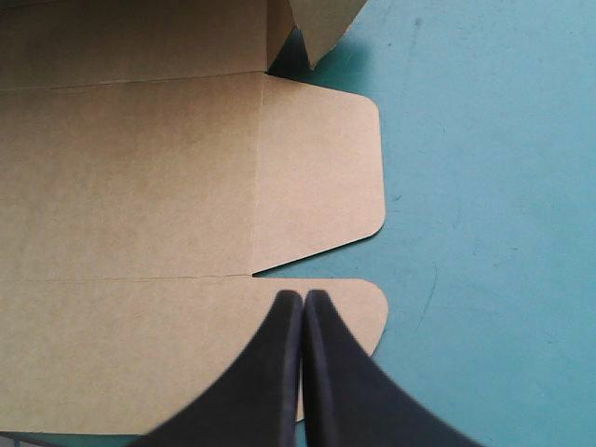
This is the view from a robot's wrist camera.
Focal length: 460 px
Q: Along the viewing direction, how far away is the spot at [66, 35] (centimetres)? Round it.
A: Approx. 44 cm.
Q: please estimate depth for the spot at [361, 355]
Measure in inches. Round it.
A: Approx. 3 in.
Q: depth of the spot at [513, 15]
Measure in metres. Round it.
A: Approx. 0.42 m.
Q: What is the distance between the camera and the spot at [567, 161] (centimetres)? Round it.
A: Approx. 35 cm.
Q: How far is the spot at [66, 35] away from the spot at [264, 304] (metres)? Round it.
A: Approx. 0.32 m.
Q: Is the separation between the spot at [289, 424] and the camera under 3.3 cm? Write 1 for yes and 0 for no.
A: 0
